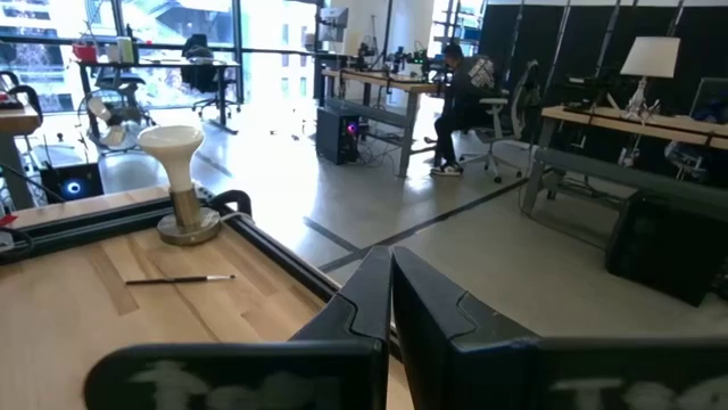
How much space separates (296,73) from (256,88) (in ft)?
1.914

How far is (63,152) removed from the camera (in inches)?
78.92

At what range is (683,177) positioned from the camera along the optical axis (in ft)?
7.253

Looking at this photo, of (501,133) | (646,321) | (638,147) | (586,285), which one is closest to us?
(646,321)

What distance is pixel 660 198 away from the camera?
6.600ft

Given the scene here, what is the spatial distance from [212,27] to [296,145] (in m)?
1.868

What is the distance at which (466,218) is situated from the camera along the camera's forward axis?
2728 millimetres

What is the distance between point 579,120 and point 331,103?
2.307 m

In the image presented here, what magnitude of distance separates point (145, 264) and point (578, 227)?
9.267 feet

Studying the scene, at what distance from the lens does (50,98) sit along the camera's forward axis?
3.567 meters

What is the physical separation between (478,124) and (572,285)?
6.149 ft

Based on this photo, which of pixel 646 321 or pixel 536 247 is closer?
pixel 646 321

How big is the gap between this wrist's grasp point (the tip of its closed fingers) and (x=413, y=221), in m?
2.528

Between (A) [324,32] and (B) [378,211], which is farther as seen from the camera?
(A) [324,32]

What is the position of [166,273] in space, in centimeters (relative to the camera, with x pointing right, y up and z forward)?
(-27.3, -10.2, 51.4)

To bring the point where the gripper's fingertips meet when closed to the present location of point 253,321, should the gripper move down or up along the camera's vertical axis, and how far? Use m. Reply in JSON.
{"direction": "down", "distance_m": 0.127}

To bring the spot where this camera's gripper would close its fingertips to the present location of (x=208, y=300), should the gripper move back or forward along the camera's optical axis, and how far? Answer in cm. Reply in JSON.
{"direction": "forward", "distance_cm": 36.3}

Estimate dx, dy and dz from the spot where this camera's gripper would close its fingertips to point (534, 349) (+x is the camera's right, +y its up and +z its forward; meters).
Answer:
(0.007, 0.003, -0.071)

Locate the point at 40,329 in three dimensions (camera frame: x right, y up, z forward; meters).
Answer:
(-0.356, -0.143, 0.406)

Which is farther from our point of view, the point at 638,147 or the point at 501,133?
the point at 501,133

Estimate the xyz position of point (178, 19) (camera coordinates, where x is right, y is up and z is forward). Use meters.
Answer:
(-2.105, 2.069, 4.197)

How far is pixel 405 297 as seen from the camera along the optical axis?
0.283ft

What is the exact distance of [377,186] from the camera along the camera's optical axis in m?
3.169

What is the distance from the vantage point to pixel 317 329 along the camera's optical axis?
0.061 meters

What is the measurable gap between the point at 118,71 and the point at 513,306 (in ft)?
13.380

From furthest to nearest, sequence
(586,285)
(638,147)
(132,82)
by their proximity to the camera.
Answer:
(132,82), (638,147), (586,285)

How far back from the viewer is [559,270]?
2155 mm
